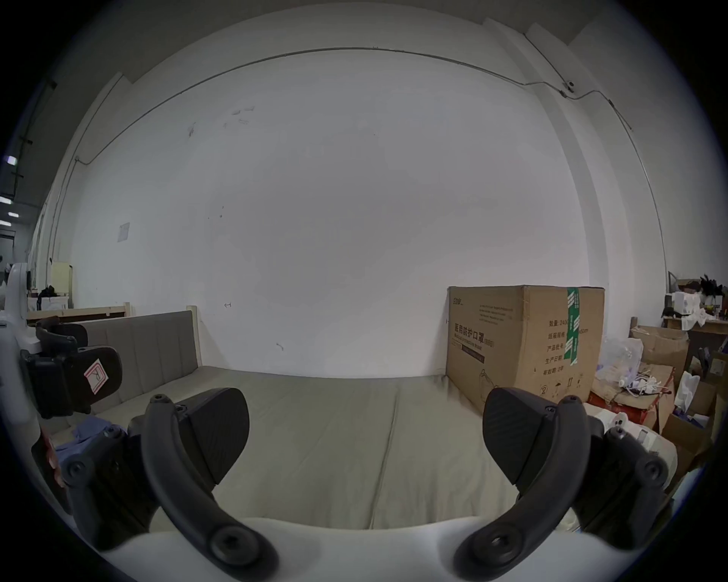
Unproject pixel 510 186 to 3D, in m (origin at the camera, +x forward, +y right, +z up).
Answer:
(1.086, 0.956, 0.688)

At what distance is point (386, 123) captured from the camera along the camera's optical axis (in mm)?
1093

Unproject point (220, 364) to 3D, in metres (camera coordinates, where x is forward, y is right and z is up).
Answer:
(1.099, -0.895, -0.453)

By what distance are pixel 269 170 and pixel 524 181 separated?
168.1cm

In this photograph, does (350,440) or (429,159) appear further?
(429,159)

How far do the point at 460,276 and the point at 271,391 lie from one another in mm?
1135

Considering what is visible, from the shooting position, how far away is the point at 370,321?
1.117 metres

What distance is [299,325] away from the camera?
1110 millimetres

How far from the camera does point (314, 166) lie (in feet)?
3.603

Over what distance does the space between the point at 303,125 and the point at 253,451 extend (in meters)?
1.676

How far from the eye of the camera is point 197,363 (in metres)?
1.032

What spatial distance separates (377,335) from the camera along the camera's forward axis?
111.8 cm

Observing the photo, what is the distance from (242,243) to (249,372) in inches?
29.56

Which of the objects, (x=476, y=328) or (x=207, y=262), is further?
(x=207, y=262)

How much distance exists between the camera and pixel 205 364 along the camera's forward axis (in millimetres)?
1098

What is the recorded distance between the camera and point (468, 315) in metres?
0.884

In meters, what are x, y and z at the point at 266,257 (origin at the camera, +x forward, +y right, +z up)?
(1.103, -0.538, 0.186)

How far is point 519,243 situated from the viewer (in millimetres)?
1102

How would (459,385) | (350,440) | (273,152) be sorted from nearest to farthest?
1. (350,440)
2. (459,385)
3. (273,152)

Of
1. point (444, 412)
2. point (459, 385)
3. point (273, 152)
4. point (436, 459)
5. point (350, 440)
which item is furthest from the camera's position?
point (273, 152)

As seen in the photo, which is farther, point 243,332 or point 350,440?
point 243,332

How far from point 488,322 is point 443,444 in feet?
1.510

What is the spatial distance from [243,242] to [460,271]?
4.078 feet
